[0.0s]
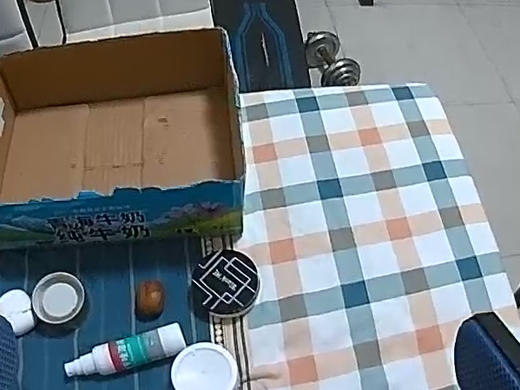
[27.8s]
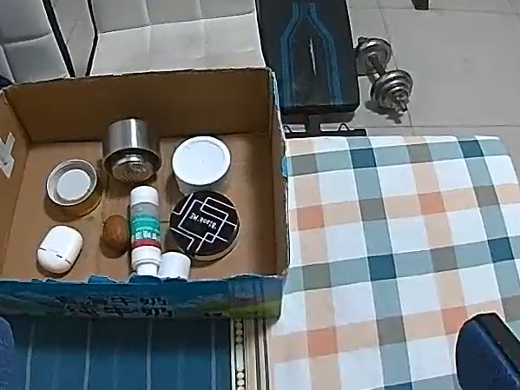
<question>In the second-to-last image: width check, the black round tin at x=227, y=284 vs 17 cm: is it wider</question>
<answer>No</answer>
